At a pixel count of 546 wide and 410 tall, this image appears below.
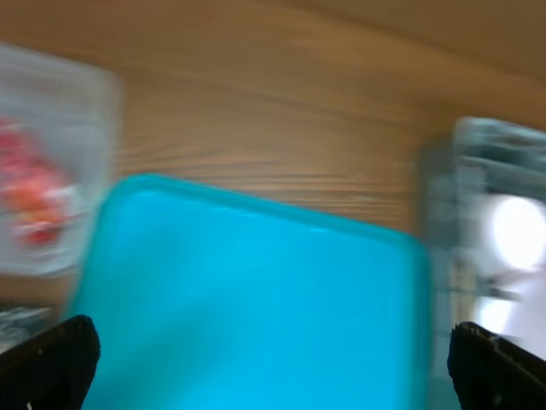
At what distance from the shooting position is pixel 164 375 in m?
0.39

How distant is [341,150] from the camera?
521 mm

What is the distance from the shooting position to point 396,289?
19.52 inches

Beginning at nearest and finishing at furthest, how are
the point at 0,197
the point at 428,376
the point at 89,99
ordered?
the point at 0,197 → the point at 89,99 → the point at 428,376

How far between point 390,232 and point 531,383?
1.472 feet

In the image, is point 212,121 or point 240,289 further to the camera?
point 212,121

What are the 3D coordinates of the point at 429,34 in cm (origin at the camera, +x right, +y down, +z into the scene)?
(26.6, -28.8, 62.1)

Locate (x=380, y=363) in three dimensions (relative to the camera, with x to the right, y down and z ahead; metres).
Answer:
(0.137, 0.202, 0.466)

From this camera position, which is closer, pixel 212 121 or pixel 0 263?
pixel 0 263

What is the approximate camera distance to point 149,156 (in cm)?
44.0

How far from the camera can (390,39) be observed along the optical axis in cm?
59.4

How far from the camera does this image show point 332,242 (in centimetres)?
48.3

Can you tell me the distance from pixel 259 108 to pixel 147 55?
15.7 centimetres

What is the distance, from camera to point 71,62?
1.430 ft

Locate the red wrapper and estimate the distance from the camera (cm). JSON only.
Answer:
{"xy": [18, 195], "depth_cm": 36.9}

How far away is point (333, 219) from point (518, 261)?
23.2 cm

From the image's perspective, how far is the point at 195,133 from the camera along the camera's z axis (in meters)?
0.46

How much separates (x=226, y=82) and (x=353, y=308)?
337 millimetres
